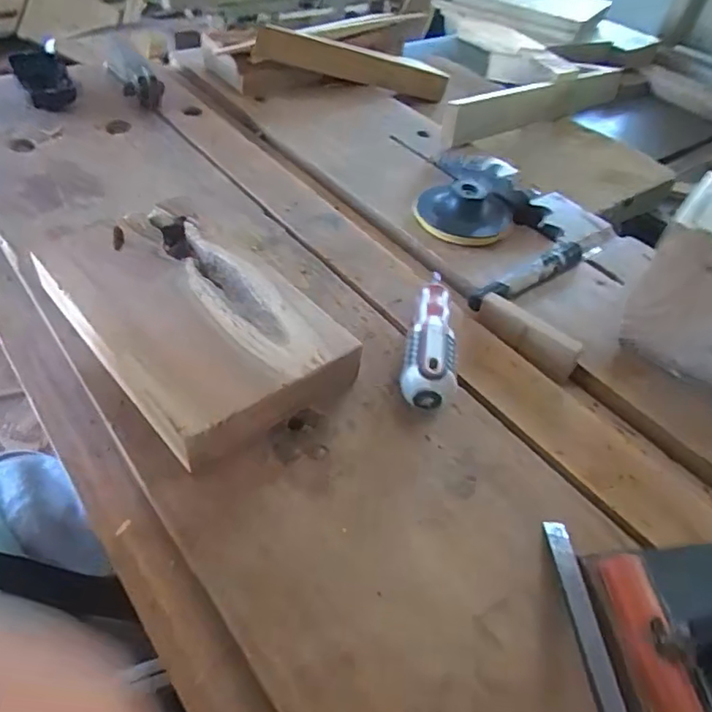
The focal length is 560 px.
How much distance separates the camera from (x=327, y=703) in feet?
0.793

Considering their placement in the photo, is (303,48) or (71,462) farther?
(303,48)

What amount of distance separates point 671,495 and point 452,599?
0.160 meters

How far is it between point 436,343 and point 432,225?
18.2cm

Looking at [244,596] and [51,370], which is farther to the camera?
[51,370]

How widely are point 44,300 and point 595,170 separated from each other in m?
0.645

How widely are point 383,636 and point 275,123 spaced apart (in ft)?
1.884

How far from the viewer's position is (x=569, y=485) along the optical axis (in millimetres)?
336

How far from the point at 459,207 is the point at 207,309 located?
0.832ft

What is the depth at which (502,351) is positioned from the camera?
0.408 m

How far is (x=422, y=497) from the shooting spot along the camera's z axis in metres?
0.320

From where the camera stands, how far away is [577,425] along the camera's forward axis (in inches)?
14.44

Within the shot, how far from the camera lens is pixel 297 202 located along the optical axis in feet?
1.694

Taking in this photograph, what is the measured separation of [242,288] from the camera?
1.246 ft

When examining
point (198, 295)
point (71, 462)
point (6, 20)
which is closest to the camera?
point (71, 462)

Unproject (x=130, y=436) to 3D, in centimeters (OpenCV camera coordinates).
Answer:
(-13.3, 4.8, 32.7)

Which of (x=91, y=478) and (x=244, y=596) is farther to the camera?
(x=91, y=478)

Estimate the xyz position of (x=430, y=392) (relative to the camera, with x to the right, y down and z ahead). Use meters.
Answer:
(0.045, 0.022, 0.337)

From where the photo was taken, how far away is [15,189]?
49.5 centimetres

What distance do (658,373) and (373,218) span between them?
277 millimetres

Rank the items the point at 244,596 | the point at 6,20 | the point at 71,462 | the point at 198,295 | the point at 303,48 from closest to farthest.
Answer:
1. the point at 244,596
2. the point at 71,462
3. the point at 198,295
4. the point at 303,48
5. the point at 6,20

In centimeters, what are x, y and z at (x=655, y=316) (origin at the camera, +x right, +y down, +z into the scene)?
(21.4, -2.8, 39.7)

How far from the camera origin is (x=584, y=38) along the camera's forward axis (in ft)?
3.507
